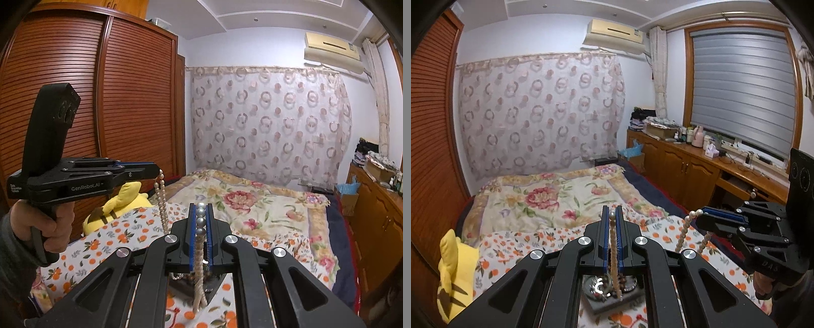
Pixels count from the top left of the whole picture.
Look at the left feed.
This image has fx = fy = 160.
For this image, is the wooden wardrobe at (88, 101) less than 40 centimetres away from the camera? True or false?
false
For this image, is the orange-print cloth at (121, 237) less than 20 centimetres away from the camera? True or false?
false
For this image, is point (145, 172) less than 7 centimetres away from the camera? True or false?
false
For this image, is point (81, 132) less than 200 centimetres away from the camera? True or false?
true
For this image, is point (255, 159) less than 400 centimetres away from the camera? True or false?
true
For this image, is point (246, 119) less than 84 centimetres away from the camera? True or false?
false
